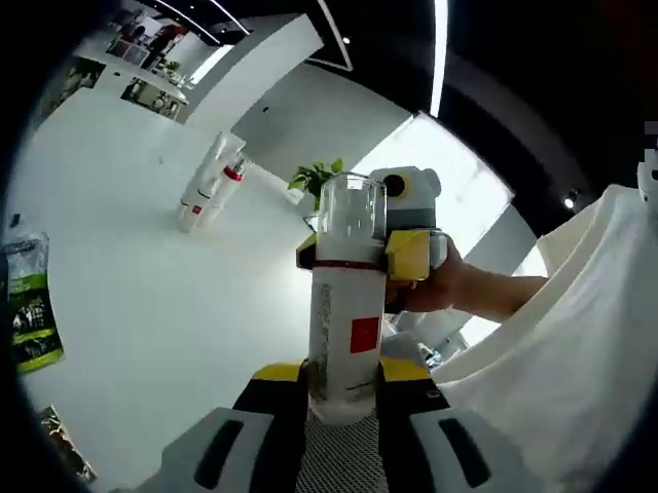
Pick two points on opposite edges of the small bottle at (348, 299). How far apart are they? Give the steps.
Physical size ≈ 3.3 cm
Opposite edges: (312, 297), (384, 302)
Size in pixels = √((384 − 312)² + (302 − 297)²) = 72 px
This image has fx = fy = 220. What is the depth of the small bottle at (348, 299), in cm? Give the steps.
Distance from the camera = focal length × physical size / size in pixels = 220 × 3.3 / 72 = 10.1 cm
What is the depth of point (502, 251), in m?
2.21
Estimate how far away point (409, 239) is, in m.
0.09
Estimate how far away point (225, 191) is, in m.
0.36
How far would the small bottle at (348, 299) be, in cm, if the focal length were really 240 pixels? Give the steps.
Distance from the camera = focal length × physical size / size in pixels = 240 × 3.3 / 72 = 11.0 cm
